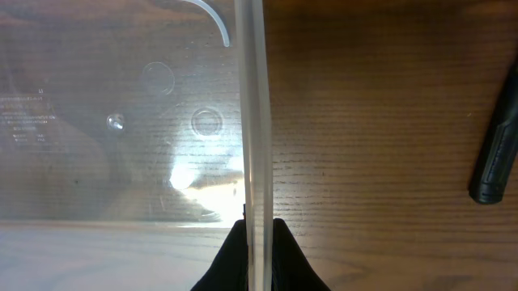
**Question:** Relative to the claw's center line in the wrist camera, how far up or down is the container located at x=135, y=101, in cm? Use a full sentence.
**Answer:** The tool-frame vertical offset from the gripper line to the container located at x=135, y=101 comes out to 2.7 cm up.

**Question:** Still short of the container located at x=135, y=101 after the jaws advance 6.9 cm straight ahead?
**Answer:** yes

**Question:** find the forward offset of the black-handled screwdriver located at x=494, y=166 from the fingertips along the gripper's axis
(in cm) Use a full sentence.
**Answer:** To be level with the black-handled screwdriver located at x=494, y=166, the gripper must still advance 6.8 cm.

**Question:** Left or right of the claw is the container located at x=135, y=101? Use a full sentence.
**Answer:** Relative to the gripper, the container located at x=135, y=101 is on the left.

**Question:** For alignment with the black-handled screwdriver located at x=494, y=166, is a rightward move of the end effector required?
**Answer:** yes

